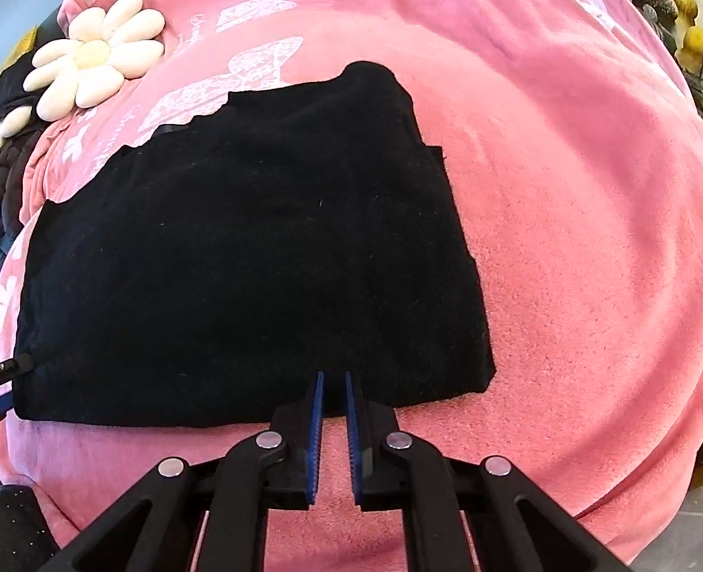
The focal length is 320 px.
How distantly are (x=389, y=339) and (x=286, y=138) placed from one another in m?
0.141

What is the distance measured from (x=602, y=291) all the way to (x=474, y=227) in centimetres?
9.1

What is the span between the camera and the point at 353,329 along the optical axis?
0.143 meters

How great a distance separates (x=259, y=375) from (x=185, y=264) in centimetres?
7.5

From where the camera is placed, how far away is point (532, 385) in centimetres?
13.2

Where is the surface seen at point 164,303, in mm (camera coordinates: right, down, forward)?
(-102, 9, 152)

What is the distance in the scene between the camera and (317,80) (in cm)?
25.3

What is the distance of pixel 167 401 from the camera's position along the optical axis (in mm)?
140

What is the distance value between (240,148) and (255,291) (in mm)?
105

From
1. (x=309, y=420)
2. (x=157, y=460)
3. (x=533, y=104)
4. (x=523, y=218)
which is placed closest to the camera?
(x=309, y=420)

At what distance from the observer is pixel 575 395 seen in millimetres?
125

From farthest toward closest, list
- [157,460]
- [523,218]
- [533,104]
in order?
[533,104] > [523,218] > [157,460]

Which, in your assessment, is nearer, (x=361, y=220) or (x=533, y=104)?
(x=361, y=220)

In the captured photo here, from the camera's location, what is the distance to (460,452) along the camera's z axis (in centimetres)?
12.4

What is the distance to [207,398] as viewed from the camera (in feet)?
0.458

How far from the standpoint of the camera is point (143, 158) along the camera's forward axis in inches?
8.45

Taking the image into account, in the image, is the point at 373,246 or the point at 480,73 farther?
the point at 480,73

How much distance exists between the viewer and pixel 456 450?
0.124 meters

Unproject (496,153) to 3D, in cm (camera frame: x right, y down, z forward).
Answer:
(10.4, -9.4, 19.7)

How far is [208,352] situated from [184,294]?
35 mm

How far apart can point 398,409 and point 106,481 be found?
20.0cm

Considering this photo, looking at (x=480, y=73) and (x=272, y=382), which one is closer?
(x=272, y=382)

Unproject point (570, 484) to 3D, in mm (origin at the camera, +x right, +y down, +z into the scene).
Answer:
(105, 92, 101)
